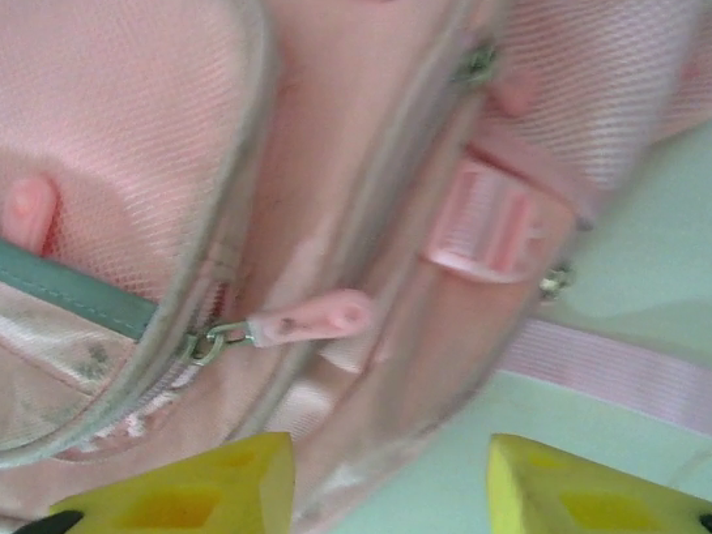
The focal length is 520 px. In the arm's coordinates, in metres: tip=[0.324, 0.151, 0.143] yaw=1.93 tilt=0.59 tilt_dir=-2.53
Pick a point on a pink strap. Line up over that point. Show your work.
Pink strap: pixel (648, 387)
Where the gripper would land: (426, 406)
Error right in the picture ≈ 0.085 m
Error up in the picture ≈ 0.001 m
Picture right, in the arm's axes = (cos(yaw), sin(yaw)) = (cos(1.93), sin(1.93)) = (-0.352, 0.936)
Picture up, in the arm's axes = (-sin(yaw), cos(yaw)) = (-0.936, -0.352)
Move = error right × picture right + error up × picture up = 0.085 × (-0.352, 0.936) + 0.001 × (-0.936, -0.352) = (-0.031, 0.079) m
Target = tip + move = (0.324, 0.151) + (-0.031, 0.079) = (0.293, 0.230) m
Distance to move = √((-0.031)² + 0.079²) = 0.085 m
Already lined up (within 0.02 m)? 0.085 ≥ 0.02, so no
